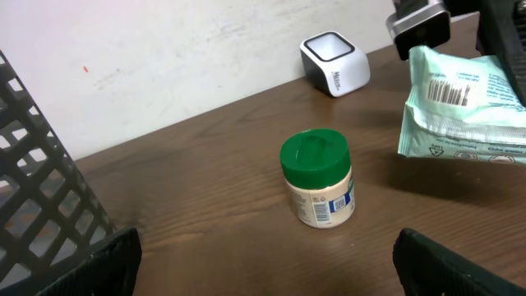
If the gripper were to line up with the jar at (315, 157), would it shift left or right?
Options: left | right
right
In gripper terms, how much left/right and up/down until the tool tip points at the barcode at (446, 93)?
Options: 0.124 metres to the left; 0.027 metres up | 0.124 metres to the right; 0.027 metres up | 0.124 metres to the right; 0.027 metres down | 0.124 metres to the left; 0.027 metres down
0.124 metres to the right; 0.027 metres up
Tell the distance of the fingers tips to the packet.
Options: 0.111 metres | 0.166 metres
0.166 metres
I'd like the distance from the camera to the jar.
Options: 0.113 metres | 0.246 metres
0.246 metres
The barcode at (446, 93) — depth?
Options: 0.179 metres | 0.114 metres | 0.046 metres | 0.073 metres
0.179 metres
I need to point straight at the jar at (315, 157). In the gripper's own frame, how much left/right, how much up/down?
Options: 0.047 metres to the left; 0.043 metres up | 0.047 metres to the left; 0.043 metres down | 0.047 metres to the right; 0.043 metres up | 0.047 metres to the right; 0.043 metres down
0.047 metres to the right; 0.043 metres down
